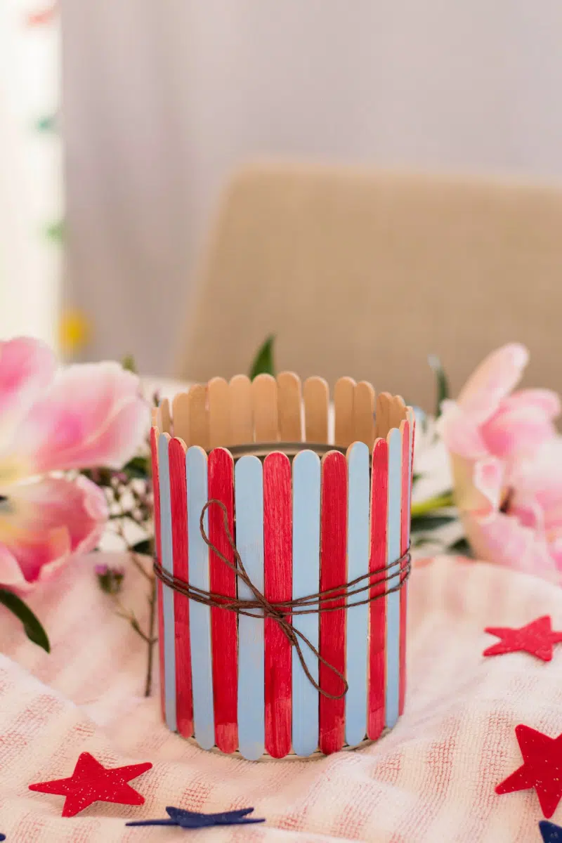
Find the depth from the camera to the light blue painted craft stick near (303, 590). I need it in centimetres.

49.6 cm

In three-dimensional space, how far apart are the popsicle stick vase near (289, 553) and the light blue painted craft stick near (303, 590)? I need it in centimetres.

1.5 cm

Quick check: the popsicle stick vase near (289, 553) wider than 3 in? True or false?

true

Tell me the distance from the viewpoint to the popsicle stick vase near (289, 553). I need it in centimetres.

49.2 cm

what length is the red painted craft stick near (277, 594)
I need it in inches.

4.4 in

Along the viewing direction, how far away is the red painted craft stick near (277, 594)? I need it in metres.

0.495 m

